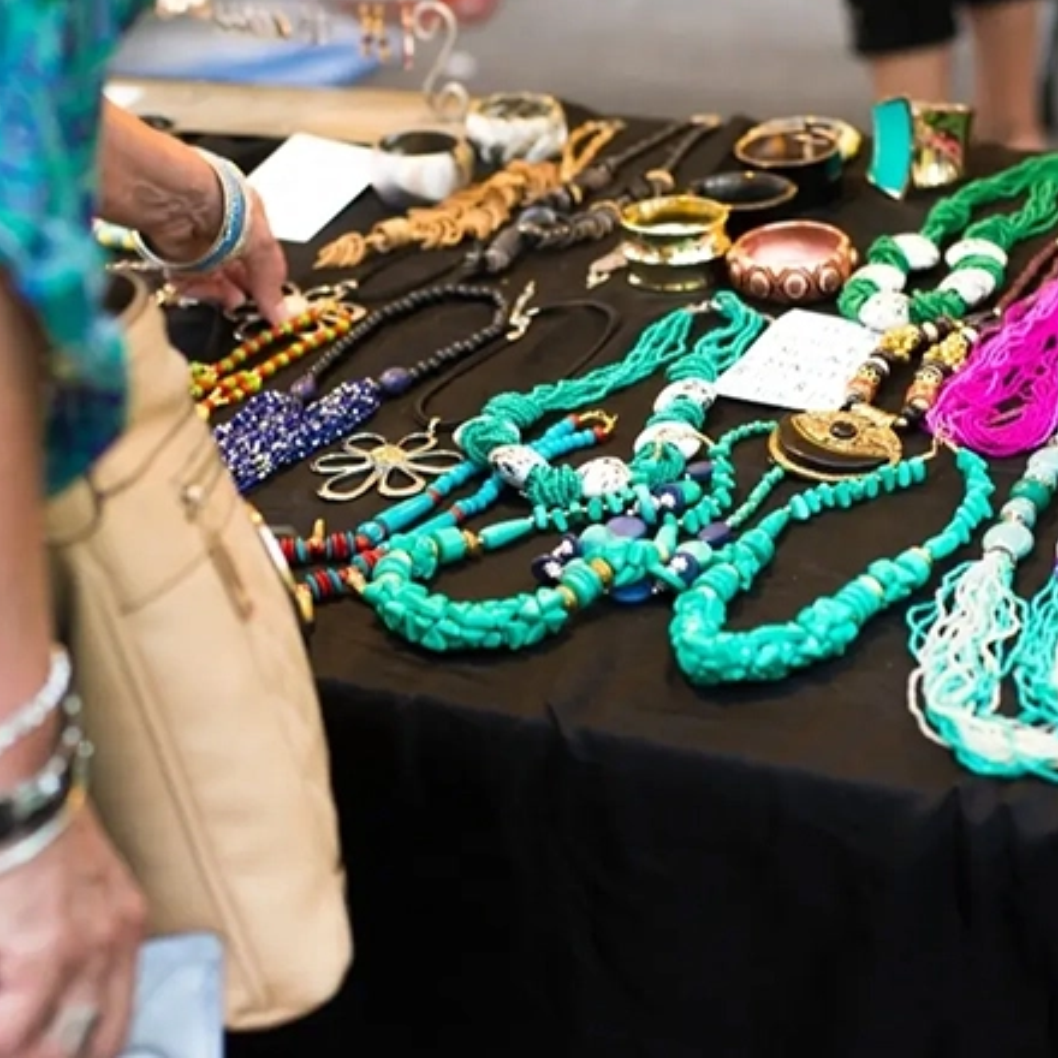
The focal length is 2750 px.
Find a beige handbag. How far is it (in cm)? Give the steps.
Pixel: (198, 693)
Edge pixels: (119, 282), (277, 1018)
Span in pixels = sqrt((277 - 119)^2 + (1018 - 282)^2) = 753 px
True span ≈ 33.2 cm
Depth = focal length * true span / span in pixels = 2750 * 33.2 / 753 = 121.2 cm
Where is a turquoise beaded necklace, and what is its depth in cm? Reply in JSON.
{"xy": [1035, 631], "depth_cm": 134.4}
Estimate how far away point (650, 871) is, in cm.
135.6
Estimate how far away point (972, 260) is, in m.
1.66
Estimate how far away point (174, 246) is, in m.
1.58
